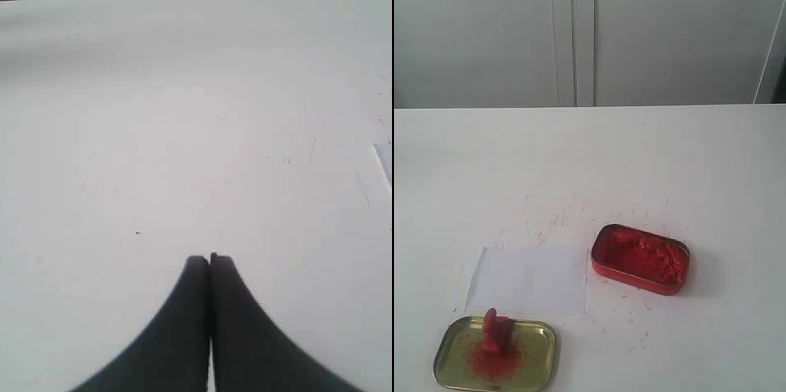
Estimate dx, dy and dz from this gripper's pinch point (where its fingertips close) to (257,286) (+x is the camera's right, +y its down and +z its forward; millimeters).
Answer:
(36, 31, 139)

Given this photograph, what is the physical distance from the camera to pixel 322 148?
0.35m

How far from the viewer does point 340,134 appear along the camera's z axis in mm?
366

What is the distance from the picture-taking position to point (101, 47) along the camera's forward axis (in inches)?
20.36

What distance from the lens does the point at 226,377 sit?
0.07 meters

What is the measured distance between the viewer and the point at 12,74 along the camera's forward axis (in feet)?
1.55

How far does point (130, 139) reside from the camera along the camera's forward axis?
1.233 feet

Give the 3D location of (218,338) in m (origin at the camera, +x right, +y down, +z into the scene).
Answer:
(0.004, 0.028, 0.081)

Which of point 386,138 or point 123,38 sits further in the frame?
point 123,38

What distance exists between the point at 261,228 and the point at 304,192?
53 mm

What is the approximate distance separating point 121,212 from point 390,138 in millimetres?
245

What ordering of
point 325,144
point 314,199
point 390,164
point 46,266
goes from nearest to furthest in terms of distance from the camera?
point 46,266
point 314,199
point 390,164
point 325,144

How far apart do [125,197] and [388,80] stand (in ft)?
1.01

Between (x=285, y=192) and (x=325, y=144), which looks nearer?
(x=285, y=192)

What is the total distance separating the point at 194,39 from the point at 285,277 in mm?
373

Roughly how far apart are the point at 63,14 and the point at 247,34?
0.931 ft

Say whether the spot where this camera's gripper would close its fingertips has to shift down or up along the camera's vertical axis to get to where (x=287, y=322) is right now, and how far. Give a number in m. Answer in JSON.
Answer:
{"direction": "down", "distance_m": 0.048}

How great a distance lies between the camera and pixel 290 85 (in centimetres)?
43.2

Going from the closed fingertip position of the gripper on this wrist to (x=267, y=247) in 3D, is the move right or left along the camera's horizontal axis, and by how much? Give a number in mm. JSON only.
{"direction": "right", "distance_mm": 46}

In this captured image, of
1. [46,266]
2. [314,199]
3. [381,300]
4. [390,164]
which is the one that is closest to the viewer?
[381,300]

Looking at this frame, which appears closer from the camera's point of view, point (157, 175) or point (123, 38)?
point (157, 175)

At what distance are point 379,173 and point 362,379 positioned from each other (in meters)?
0.17

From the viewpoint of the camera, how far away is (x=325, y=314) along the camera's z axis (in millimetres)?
244

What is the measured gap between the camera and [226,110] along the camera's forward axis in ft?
1.32

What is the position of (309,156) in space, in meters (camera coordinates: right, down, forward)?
(0.099, -0.034, 0.346)

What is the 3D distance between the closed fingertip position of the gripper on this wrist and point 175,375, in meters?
0.06

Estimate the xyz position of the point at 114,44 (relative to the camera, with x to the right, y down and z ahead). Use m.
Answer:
(-0.106, -0.198, 0.521)
